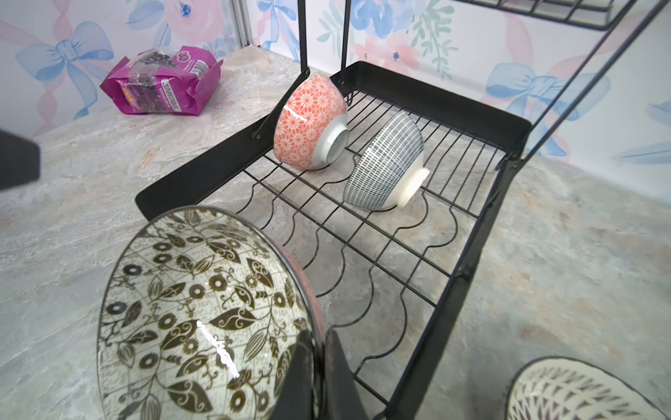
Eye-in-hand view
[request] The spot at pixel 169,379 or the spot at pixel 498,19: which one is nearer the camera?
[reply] the spot at pixel 169,379
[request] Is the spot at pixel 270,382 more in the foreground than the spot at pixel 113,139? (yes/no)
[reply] yes
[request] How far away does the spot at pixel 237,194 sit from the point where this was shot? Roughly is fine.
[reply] 0.33 m
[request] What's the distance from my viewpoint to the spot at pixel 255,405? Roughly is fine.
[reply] 0.13 m
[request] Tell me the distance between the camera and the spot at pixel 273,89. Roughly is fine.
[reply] 0.51 m
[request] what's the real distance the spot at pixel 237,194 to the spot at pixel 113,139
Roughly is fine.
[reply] 0.26 m
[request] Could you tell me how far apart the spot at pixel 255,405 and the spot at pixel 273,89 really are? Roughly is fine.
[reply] 0.52 m
